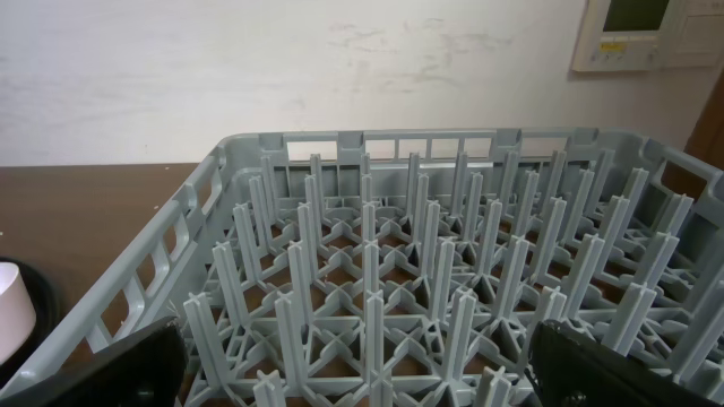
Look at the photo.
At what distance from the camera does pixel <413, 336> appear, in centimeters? That's 27.5 cm.
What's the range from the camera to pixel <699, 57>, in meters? 0.535 m, roughly.
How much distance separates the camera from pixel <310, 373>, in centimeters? Close to 26.0 cm.
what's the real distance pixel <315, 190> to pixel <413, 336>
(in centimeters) Just about 17.3 cm.
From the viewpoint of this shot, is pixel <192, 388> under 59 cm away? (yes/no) yes
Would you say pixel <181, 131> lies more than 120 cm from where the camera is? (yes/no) no
